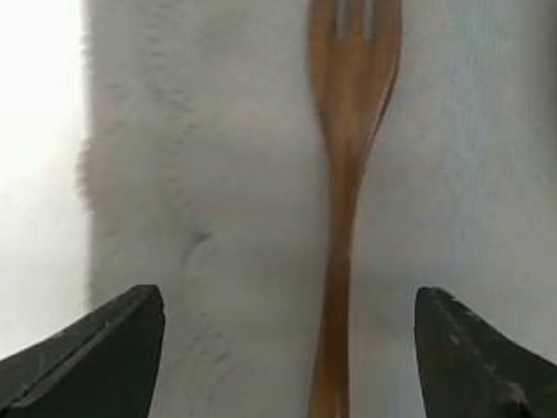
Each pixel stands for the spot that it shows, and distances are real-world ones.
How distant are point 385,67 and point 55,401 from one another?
0.383 feet

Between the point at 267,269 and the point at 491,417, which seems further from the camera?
the point at 267,269

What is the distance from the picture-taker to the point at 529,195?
166 mm

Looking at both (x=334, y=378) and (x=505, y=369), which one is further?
(x=334, y=378)

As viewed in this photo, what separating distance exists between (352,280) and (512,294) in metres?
0.04

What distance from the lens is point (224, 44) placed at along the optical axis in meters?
0.18

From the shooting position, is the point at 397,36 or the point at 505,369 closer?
the point at 505,369

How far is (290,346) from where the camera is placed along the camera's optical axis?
0.19 m

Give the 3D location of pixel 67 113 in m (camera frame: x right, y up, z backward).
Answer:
(-0.065, 0.030, -0.220)

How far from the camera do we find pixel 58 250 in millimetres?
226

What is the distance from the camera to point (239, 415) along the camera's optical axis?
193mm

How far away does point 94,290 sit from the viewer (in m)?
0.20

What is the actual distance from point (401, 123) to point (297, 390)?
0.08 metres

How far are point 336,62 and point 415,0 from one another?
2.5 cm

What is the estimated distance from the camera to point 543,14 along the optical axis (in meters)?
0.16

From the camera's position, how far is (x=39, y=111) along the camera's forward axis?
0.732 ft

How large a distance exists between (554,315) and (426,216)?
0.132 feet

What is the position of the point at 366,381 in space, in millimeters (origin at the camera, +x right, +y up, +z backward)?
(24, -47, -183)

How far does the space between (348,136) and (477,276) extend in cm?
4.9

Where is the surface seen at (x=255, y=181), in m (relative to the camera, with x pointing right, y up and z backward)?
(-0.006, 0.007, -0.186)

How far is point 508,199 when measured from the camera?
16.8cm
